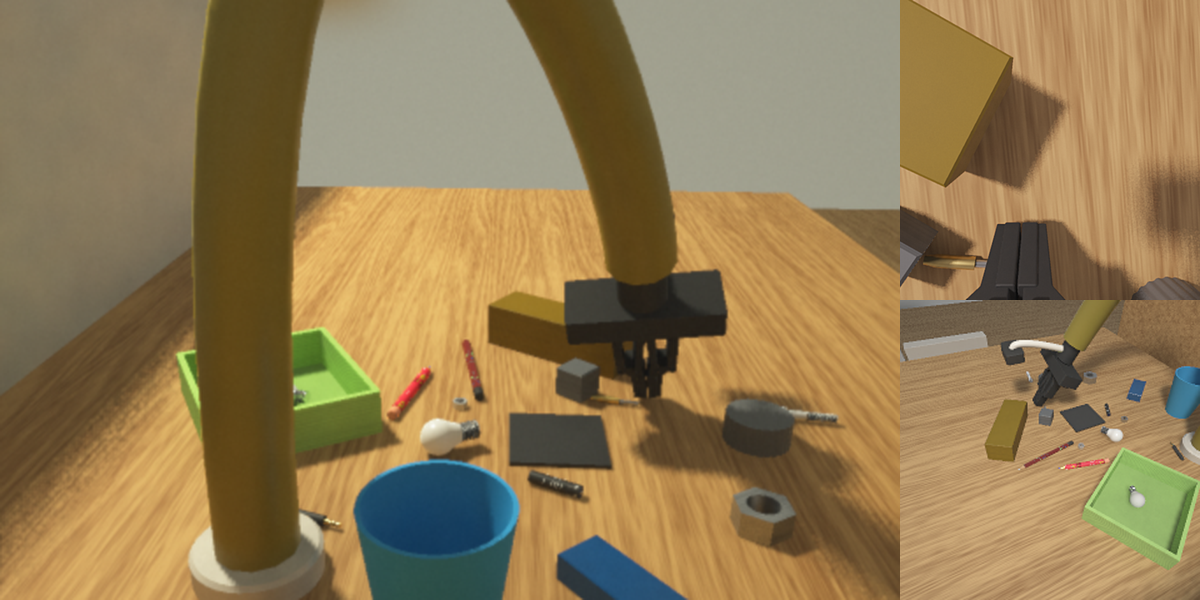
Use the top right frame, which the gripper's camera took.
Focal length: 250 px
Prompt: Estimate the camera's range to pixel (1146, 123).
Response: 6.2 inches

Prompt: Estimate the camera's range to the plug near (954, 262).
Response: 5.3 inches

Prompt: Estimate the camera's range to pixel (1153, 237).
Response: 6.4 inches

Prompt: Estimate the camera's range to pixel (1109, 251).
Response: 6.2 inches

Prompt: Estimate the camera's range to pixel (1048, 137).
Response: 5.8 inches

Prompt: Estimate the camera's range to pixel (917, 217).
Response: 5.4 inches

